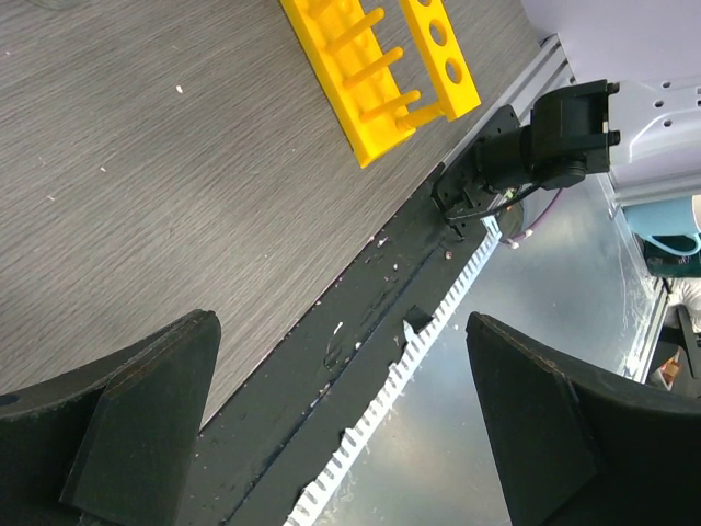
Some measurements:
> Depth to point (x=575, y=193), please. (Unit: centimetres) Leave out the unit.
66.3
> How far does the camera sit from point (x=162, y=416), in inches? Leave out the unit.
4.1
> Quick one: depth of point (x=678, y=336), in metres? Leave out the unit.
1.531
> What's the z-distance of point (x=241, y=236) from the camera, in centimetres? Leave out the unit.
32.7
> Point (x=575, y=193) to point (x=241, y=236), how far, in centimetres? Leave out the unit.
55.4
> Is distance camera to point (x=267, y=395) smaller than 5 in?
No.
